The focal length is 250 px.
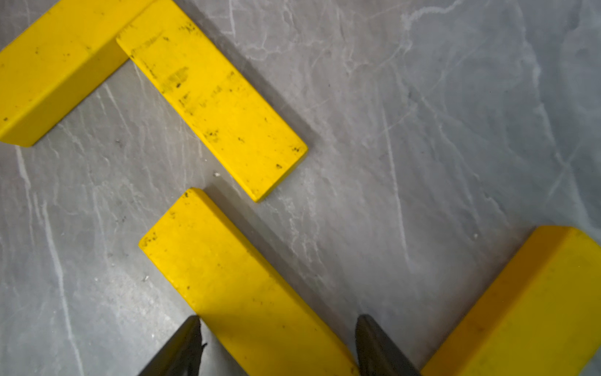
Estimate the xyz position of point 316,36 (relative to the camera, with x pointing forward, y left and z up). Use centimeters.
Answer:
(11.9, -0.7, 6.8)

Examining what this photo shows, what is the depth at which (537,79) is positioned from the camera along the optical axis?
12.3 centimetres

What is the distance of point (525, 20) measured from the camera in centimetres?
12.6

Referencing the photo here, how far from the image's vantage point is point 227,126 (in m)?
0.097

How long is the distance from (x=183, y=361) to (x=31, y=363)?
0.083m

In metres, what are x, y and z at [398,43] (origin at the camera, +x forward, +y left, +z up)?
(0.121, -0.046, 0.063)

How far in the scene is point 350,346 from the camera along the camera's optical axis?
0.344 feet

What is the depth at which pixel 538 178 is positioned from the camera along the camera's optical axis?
0.118 metres

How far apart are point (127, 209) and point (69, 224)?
27 millimetres

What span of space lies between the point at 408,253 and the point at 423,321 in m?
0.026

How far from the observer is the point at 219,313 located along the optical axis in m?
0.090

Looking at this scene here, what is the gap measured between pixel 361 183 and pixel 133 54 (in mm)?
110

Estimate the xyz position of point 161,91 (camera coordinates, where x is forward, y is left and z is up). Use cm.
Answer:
(9.7, 5.8, 3.7)

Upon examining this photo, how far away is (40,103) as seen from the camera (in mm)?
95

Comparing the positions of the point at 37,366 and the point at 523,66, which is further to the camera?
the point at 523,66

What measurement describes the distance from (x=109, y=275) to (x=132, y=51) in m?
0.091

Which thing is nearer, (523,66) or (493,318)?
(493,318)

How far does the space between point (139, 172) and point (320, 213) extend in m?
0.084

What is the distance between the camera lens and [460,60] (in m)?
0.122

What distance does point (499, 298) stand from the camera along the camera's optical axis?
0.102 metres
